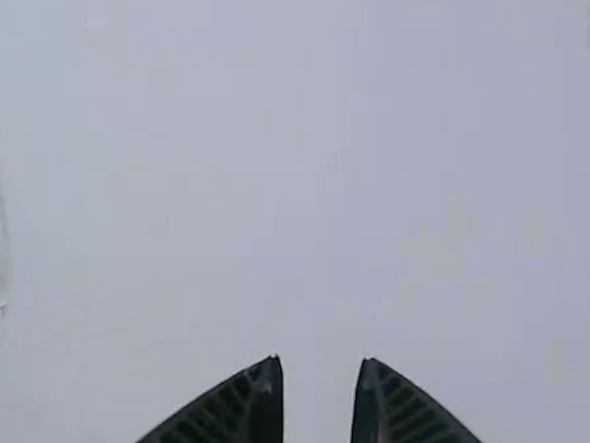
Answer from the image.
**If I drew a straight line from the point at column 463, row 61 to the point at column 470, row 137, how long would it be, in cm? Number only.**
4

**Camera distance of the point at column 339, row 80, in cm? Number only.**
36

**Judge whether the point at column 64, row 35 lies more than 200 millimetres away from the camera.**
yes

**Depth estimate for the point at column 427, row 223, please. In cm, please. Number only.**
36

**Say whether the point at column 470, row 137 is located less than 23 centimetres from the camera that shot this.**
no

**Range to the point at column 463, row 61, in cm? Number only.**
34

